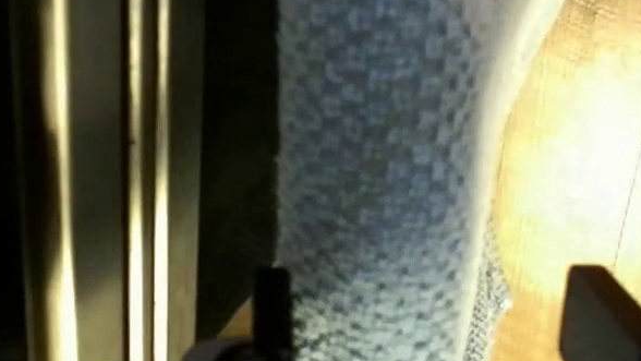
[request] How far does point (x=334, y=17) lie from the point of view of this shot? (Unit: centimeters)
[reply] 14.0 centimeters.
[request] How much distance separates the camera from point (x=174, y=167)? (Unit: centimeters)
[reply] 18.4 centimeters.
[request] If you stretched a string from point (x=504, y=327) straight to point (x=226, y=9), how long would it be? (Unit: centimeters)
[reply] 87.9 centimeters.
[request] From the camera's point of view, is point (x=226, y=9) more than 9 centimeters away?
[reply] Yes.
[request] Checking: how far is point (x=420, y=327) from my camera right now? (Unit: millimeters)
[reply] 157 millimeters.
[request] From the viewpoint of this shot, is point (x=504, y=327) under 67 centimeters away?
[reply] No.
